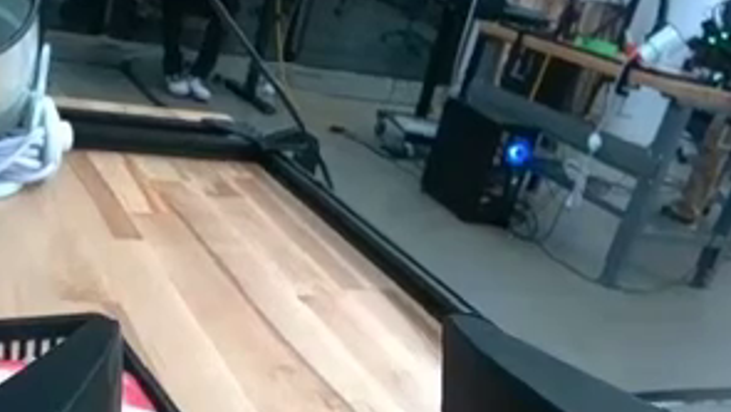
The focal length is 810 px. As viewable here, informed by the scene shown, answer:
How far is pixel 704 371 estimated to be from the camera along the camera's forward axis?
2682 millimetres

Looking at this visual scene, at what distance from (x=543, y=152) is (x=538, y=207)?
230 mm

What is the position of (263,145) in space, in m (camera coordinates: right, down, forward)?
(-0.108, -0.063, 0.837)

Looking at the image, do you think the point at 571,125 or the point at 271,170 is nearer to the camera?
the point at 271,170

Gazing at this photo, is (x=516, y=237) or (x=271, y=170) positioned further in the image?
(x=516, y=237)

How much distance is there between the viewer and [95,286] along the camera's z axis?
49.5cm

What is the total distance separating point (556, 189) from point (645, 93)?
500 mm

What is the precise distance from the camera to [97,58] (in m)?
4.05

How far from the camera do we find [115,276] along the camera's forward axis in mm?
518

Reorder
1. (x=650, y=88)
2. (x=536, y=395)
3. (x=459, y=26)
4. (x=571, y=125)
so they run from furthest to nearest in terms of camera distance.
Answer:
(x=459, y=26)
(x=571, y=125)
(x=650, y=88)
(x=536, y=395)

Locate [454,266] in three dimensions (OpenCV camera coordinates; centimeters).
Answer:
(30.2, 21.8, 296.5)

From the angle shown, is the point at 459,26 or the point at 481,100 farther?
the point at 459,26

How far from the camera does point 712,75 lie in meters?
3.27

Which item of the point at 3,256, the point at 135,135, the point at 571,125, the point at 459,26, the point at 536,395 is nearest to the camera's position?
the point at 536,395

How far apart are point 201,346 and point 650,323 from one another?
2711 mm

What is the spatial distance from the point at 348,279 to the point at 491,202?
9.618 ft

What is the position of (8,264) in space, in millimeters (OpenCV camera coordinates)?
(-230, 37, 490)

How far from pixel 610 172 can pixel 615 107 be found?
25.8 cm

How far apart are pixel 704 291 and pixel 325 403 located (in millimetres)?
3257

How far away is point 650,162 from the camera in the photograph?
10.723 feet

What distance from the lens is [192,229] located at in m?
0.63

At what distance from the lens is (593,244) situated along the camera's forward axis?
3446 millimetres

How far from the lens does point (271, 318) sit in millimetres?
523
